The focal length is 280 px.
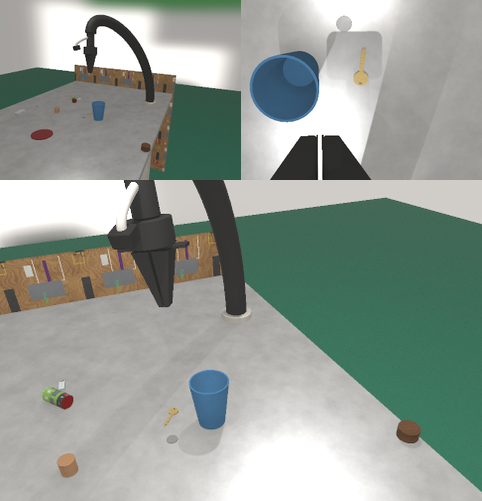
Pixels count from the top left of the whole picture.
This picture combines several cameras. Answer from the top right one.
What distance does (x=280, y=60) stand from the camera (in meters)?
0.36

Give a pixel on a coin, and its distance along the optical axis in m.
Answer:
(344, 23), 0.383 m

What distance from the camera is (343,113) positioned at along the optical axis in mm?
423

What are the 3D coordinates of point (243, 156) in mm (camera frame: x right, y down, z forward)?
(-189, 108, 440)

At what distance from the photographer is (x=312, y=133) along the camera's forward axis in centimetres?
43.1

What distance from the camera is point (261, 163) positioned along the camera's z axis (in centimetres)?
44.4

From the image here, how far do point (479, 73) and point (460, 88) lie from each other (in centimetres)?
3.3

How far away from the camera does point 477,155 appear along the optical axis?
449 mm

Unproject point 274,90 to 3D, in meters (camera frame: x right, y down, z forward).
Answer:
(-0.113, 0.001, 0.356)

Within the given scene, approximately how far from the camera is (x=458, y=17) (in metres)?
0.39

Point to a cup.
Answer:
(286, 85)

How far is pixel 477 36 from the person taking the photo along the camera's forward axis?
397 millimetres

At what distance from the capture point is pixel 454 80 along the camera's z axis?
414 mm

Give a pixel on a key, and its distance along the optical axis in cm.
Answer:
(360, 73), 40.3 cm
